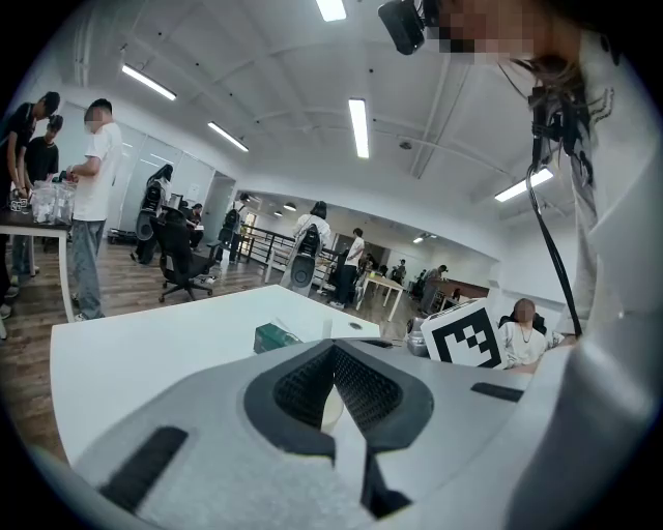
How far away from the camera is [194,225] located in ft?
9.517

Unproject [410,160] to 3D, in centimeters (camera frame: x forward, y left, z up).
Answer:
(296.0, -179.3, 234.9)

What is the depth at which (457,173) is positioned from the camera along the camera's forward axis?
2576mm

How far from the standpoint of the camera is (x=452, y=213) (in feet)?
10.156

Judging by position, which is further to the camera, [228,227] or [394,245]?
[394,245]

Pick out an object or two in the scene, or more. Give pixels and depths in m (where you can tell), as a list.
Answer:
- cup (328, 411)
- box (276, 336): 0.317 m

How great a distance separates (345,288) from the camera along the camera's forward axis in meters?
3.242

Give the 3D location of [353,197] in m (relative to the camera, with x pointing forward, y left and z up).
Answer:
(3.669, -0.542, 1.653)

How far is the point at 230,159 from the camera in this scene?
380.5 cm

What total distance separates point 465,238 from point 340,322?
4040 millimetres

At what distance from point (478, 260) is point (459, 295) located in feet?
4.181

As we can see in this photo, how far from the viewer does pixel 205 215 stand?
4483 mm

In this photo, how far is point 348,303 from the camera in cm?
345.1

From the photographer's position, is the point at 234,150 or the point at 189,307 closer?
the point at 189,307

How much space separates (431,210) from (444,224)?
45.3 cm

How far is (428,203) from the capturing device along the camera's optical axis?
323.0 centimetres

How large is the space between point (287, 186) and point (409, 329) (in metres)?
4.742

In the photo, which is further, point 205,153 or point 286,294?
point 205,153
